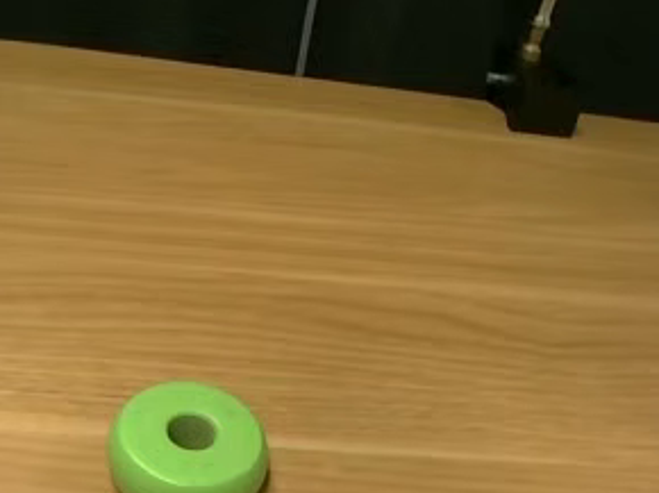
Operator: In the actual world, the point at (x=435, y=89) is how far from the point at (x=253, y=53)?
Robot: Just about 14.7cm.
Operator: What's the distance between the point at (x=96, y=194) and the point at (x=121, y=257)?
Robot: Somewhere around 5.6cm.
Operator: Estimate the distance that separates the point at (x=476, y=62) and the point at (x=171, y=32).
Robot: It's about 23.6cm.
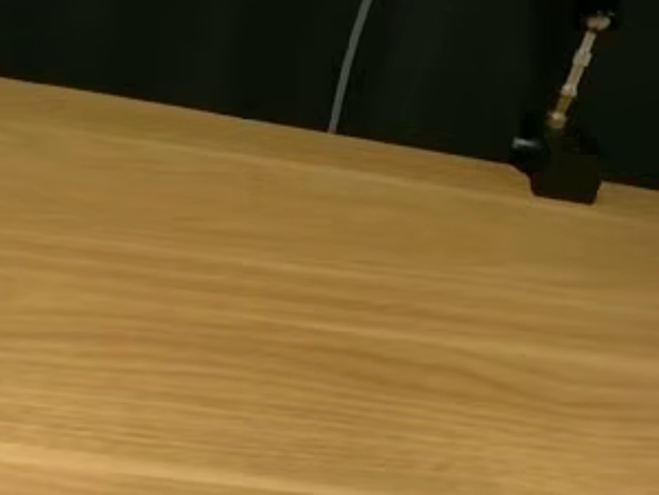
Operator: In the actual world, the point at (x=184, y=471) is how far from the point at (x=642, y=12)?
Robot: Just about 55.4cm.
Operator: What's the distance between the point at (x=463, y=129) and the point at (x=350, y=462)?
Robot: Somewhere around 42.2cm.
Operator: Estimate the distance that separates the point at (x=301, y=383) and the point at (x=173, y=429).
Robot: It's about 6.6cm.
